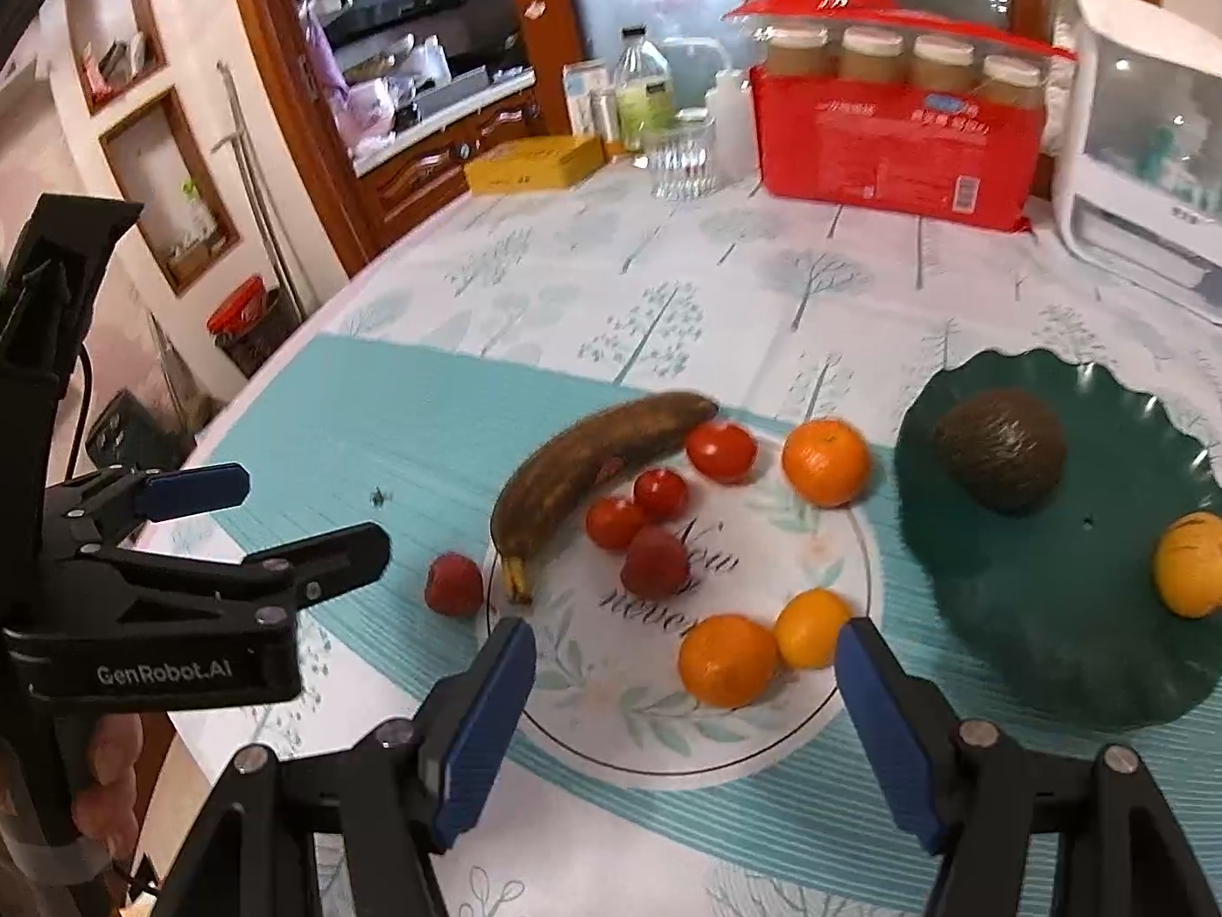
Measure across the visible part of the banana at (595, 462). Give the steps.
Real size ≈ 12.4 cm
Opposite edges: (502, 557), (665, 392)
Size in pixels = √((665 - 502)² + (557 - 392)²) = 232 px
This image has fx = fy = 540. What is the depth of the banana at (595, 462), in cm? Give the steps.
Distance from the camera = focal length × real size / size in pixels = 540 × 12.4 / 232 = 28.9 cm
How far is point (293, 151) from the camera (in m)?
0.857
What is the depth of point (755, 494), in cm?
28.1
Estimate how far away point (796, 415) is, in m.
0.313
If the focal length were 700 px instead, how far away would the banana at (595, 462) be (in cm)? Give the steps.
Distance from the camera = focal length × real size / size in pixels = 700 × 12.4 / 232 = 37.4 cm
